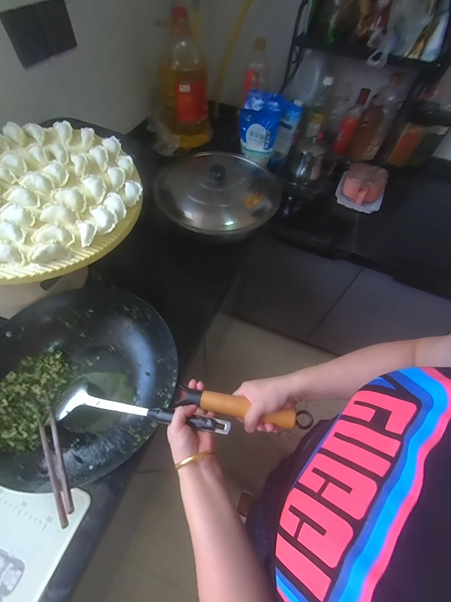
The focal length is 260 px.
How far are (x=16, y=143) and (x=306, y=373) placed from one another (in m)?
0.742

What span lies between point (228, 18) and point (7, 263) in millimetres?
1137

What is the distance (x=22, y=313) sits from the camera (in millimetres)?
512

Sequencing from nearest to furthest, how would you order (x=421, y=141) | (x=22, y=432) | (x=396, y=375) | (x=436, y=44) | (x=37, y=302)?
(x=396, y=375), (x=22, y=432), (x=37, y=302), (x=436, y=44), (x=421, y=141)

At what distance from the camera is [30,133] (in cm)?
56.9

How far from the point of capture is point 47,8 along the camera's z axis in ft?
1.925

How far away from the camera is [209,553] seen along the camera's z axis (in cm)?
29.7

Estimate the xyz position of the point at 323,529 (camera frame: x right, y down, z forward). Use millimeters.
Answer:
(76, 177, 205)

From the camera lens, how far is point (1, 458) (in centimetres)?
40.7

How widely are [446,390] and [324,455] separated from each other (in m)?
0.123

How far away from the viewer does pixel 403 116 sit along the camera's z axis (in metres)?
0.832

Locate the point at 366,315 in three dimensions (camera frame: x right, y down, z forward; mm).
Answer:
(534, 54, 1001)

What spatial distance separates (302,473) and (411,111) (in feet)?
3.500

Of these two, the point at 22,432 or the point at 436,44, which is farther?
the point at 436,44

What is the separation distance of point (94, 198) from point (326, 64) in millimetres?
820

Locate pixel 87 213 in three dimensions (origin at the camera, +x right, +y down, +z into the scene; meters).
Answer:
(-0.259, -0.163, 0.496)

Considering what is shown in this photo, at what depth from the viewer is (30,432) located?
45.5 centimetres

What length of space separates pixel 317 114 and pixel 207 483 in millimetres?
1022

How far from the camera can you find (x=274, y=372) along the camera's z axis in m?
1.271

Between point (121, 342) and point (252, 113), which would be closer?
point (121, 342)

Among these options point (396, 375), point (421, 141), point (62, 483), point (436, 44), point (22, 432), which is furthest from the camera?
point (421, 141)

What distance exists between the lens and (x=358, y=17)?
2.586ft

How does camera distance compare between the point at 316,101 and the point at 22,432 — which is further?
the point at 316,101
